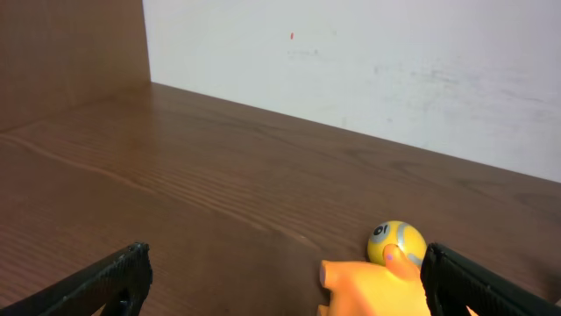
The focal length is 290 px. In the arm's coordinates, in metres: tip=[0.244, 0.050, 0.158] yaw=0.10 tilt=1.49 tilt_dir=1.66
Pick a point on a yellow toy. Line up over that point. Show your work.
Yellow toy: at (377, 290)
Spot straight below the gripper: below the picture
Gap right in the picture ≈ 0.087 m
Gap up in the picture ≈ 0.069 m
Picture right, in the arm's axes = (cos(yaw), sin(yaw)) = (cos(0.10), sin(0.10)) = (0.995, 0.100)
Picture up, in the arm's axes = (-sin(yaw), cos(yaw)) = (-0.100, 0.995)
Move = gap right * picture right + gap up * picture up = 0.087 * (0.995, 0.100) + 0.069 * (-0.100, 0.995) = (0.080, 0.077) m
Goal = tip + move = (0.244, 0.050) + (0.080, 0.077) = (0.324, 0.127) m
Distance to move = sqrt(0.080^2 + 0.077^2) = 0.111 m
Lined up already (within 0.02 m)? 0.111 >= 0.02, so no
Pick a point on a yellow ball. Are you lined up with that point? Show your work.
Yellow ball: at (394, 232)
Spot straight below the gripper: below the picture
Gap right in the picture ≈ 0.129 m
Gap up in the picture ≈ 0.141 m
Picture right, in the arm's axes = (cos(yaw), sin(yaw)) = (cos(0.10), sin(0.10)) = (0.995, 0.100)
Picture up, in the arm's axes = (-sin(yaw), cos(yaw)) = (-0.100, 0.995)
Move = gap right * picture right + gap up * picture up = 0.129 * (0.995, 0.100) + 0.141 * (-0.100, 0.995) = (0.114, 0.153) m
Goal = tip + move = (0.244, 0.050) + (0.114, 0.153) = (0.358, 0.203) m
Distance to move = sqrt(0.114^2 + 0.153^2) = 0.191 m
Lined up (within 0.02 m)? 0.191 >= 0.02, so no
